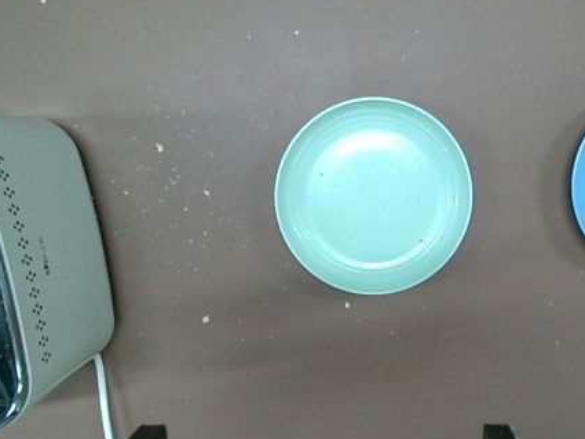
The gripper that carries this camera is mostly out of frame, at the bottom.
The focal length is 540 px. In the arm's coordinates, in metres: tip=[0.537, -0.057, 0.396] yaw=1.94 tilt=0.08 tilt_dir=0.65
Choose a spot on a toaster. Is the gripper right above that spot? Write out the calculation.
Toaster: at (3, 187)
Going straight down, the gripper lands at: (342, 229)
Error right in the image ~ -0.251 m
Error up in the image ~ 0.062 m
Image right, in the arm's axes = (cos(yaw), sin(yaw)) = (cos(1.94), sin(1.94)) = (-0.361, 0.933)
Image up, in the arm's axes = (-sin(yaw), cos(yaw)) = (-0.933, -0.361)
Move = error right * image right + error up * image up = -0.251 * (-0.361, 0.933) + 0.062 * (-0.933, -0.361) = (0.033, -0.257) m
New position = tip + move = (0.537, -0.057) + (0.033, -0.257) = (0.570, -0.314) m
Distance to move = sqrt(0.033**2 + (-0.257)**2) = 0.259 m
Lined up (within 0.02 m)? 0.259 >= 0.02, so no
